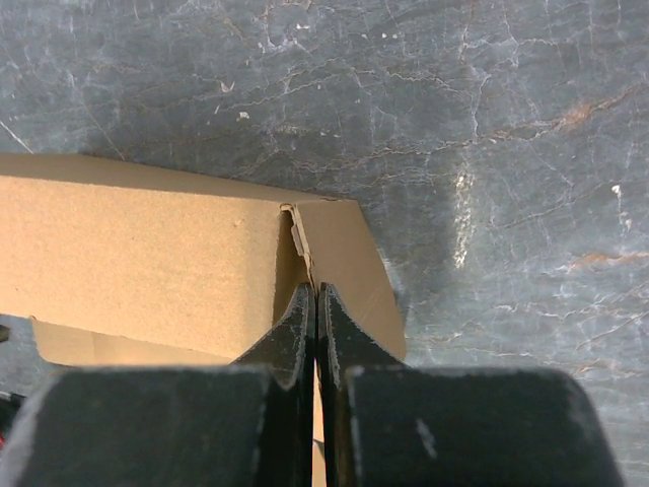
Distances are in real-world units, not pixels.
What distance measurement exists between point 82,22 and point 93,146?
0.322ft

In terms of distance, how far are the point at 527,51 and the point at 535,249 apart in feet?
0.434

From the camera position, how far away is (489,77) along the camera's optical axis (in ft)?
0.845

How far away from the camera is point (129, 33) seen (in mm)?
310

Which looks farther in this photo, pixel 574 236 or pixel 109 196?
pixel 574 236

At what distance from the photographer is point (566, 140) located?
257 millimetres

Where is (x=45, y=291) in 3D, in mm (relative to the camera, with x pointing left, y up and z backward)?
(119, -20, -168)

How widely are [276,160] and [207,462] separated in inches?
11.61

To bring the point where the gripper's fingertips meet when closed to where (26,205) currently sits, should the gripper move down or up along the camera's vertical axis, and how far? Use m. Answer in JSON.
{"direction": "up", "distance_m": 0.035}

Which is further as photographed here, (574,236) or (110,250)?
(574,236)

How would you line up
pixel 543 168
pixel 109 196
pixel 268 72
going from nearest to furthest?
pixel 109 196 → pixel 543 168 → pixel 268 72

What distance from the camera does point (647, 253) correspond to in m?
0.265

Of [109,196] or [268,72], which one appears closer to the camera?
[109,196]

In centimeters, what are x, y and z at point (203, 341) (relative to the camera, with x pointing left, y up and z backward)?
(4.5, -3.7, -15.0)

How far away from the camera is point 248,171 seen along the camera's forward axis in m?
0.320

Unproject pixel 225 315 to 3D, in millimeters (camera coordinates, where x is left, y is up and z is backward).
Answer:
(36, -26, -147)

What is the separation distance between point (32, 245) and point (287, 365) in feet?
0.493

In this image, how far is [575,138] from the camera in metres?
0.256

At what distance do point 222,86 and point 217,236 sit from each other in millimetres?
202

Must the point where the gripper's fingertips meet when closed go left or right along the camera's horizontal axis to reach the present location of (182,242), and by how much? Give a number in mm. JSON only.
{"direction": "left", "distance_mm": 51}

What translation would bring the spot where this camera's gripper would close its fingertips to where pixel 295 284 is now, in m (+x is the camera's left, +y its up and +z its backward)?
(0.008, 0.003, -0.004)

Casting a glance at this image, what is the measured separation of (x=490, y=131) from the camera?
267 millimetres

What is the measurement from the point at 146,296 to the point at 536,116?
0.256 metres

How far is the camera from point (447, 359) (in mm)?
326

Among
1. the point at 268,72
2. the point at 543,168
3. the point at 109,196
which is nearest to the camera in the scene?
the point at 109,196

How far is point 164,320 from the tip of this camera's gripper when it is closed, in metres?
0.061

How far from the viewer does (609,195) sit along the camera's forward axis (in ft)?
0.855
